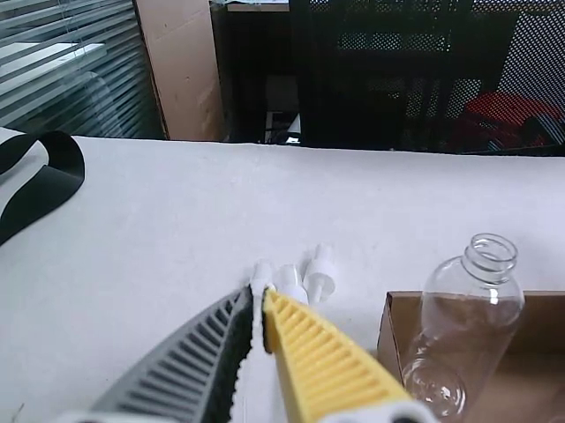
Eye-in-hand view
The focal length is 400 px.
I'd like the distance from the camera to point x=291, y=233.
about 36.9 cm
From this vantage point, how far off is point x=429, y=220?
about 37.5 cm
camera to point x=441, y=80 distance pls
about 66.4 cm
